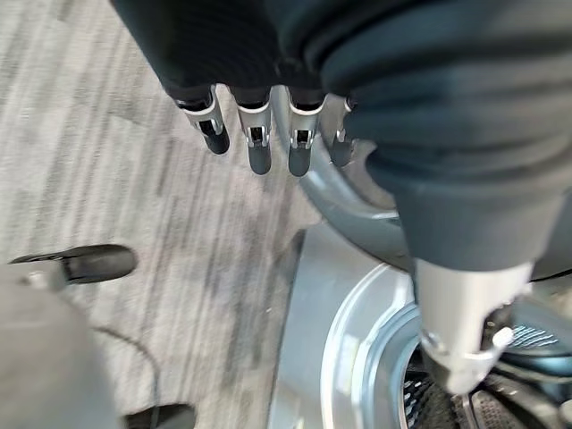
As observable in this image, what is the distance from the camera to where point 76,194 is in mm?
488

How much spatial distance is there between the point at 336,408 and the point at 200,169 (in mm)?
512

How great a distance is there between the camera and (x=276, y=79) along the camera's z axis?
7.3 cm

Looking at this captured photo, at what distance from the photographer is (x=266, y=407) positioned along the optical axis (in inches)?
24.95

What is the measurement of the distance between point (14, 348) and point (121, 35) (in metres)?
0.605

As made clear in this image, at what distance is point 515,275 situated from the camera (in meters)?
0.065

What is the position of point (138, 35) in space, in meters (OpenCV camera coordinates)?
(-0.035, -0.045, 0.064)

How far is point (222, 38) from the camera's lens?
62mm

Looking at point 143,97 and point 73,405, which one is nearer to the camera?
point 73,405

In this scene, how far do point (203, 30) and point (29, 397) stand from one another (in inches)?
7.13

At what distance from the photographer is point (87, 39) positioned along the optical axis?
0.501 m

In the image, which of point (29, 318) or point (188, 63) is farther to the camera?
point (29, 318)

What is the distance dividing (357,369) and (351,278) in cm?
14.8

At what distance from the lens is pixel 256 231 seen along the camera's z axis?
640 mm

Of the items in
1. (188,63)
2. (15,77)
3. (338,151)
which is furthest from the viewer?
(15,77)

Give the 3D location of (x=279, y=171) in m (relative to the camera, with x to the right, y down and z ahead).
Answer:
(-0.028, -0.143, 0.671)

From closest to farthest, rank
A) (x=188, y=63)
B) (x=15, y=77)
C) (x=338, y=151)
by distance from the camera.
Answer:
(x=188, y=63) → (x=338, y=151) → (x=15, y=77)

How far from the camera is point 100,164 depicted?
50.5 centimetres

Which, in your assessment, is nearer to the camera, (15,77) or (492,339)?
(492,339)

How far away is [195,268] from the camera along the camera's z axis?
0.575m

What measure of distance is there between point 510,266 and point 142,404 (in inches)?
25.41

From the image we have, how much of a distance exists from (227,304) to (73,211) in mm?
330

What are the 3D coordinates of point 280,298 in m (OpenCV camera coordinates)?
(-0.026, 0.164, 0.661)
